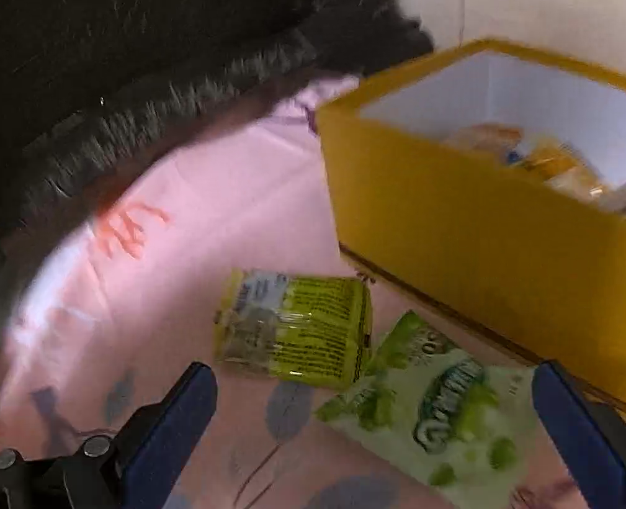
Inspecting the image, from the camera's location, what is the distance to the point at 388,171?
7.44 inches

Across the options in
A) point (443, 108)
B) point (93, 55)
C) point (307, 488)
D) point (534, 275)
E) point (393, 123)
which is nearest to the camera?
point (534, 275)

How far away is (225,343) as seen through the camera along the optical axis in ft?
0.835

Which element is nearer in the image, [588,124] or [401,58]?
[588,124]

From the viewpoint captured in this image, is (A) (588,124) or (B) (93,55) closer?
(A) (588,124)

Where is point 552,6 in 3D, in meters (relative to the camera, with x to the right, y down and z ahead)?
(0.260, -0.291, 0.304)

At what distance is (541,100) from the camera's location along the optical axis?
0.287 m

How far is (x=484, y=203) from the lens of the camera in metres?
0.152

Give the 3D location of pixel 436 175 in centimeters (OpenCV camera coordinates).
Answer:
(5.6, -3.6, 16.6)

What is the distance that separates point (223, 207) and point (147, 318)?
0.459 ft

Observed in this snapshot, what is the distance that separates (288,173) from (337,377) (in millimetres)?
245

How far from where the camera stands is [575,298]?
0.459 feet

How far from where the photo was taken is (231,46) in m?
0.432

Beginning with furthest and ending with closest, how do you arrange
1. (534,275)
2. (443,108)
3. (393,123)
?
(443,108) → (393,123) → (534,275)

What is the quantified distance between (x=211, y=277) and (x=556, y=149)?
0.299 meters

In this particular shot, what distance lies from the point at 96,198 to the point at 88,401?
8.13 inches

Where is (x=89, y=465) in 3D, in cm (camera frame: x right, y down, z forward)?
(-4.9, 4.3, 6.1)

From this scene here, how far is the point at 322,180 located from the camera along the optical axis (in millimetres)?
377

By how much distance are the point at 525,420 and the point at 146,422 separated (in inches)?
7.20

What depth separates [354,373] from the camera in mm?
215

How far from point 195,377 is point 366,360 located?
144 mm

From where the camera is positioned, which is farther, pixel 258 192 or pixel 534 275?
pixel 258 192

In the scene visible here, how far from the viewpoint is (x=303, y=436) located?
20.2 centimetres
